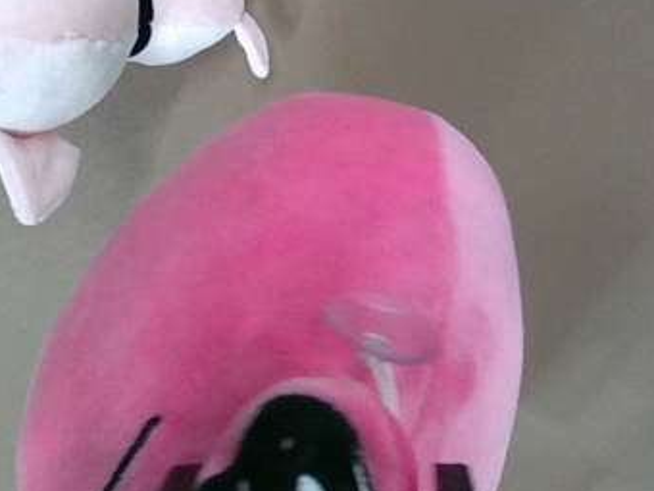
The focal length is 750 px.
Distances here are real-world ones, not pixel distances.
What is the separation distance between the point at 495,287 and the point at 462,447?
0.042 metres

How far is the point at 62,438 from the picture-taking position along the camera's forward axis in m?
0.177

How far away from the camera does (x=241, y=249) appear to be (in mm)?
183

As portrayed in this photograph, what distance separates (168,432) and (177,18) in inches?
9.79

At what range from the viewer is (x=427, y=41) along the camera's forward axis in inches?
17.27

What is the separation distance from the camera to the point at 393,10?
430mm

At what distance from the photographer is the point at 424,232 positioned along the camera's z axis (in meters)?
0.184

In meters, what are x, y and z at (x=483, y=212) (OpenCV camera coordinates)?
(0.042, -0.009, 0.199)

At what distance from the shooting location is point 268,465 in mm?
140

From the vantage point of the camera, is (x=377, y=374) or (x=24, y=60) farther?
(x=24, y=60)

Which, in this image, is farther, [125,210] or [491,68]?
[125,210]

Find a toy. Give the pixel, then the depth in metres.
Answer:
[308, 285], 0.176 metres

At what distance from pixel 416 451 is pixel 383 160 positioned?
0.242ft

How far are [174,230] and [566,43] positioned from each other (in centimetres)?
32.5

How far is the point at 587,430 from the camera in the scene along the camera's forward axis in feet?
1.955

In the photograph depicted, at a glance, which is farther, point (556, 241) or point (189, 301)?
point (556, 241)

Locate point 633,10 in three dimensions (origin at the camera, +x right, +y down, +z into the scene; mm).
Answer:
(181, -139, 426)

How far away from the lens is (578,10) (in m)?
0.427
